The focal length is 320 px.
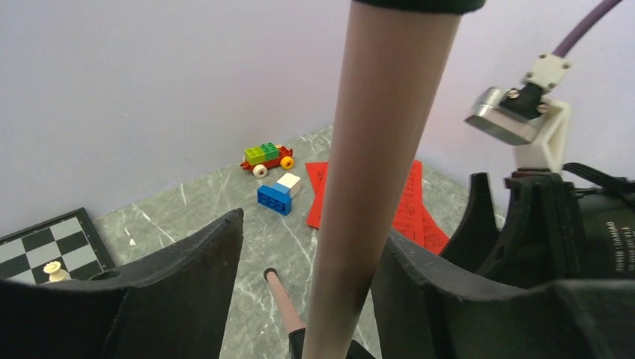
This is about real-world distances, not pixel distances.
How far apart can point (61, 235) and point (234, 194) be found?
273 mm

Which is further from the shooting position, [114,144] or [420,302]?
[114,144]

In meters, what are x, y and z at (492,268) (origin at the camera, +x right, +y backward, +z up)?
(0.097, -0.177, -0.048)

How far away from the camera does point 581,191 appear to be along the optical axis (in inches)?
7.98

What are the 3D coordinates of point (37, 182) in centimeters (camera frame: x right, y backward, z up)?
(-41.3, -47.4, -0.1)

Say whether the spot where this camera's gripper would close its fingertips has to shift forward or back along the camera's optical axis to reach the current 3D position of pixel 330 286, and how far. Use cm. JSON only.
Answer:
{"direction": "back", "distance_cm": 4.9}

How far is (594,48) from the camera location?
1.649 feet

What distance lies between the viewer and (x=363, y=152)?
7.0cm

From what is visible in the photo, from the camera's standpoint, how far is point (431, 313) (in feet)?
0.214

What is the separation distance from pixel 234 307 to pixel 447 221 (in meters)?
0.419

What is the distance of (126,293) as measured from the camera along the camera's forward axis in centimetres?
6.0

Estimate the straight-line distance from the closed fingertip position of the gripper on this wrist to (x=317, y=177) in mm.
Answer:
539

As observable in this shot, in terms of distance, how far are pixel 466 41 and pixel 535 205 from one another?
0.576 meters

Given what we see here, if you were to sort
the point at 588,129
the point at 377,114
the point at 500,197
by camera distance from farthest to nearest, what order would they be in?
the point at 500,197
the point at 588,129
the point at 377,114

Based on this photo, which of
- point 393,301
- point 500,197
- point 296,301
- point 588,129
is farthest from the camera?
point 500,197

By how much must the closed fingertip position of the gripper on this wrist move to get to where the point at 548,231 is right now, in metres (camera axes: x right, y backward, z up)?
(0.127, -0.018, -0.009)

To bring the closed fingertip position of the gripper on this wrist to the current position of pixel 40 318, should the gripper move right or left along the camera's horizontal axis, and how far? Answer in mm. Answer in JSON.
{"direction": "left", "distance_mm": 33}

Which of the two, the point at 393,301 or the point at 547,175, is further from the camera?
the point at 547,175

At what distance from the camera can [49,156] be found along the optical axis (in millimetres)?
469

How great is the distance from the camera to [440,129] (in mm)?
746

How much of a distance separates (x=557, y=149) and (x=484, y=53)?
51.1cm

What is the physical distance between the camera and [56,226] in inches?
19.64

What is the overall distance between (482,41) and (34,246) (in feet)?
2.717

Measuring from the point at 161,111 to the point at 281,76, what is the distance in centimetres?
25.2

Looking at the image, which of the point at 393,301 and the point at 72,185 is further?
the point at 72,185

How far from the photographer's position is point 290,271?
0.503m

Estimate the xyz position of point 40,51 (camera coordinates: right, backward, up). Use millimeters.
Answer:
(-348, -404, 164)
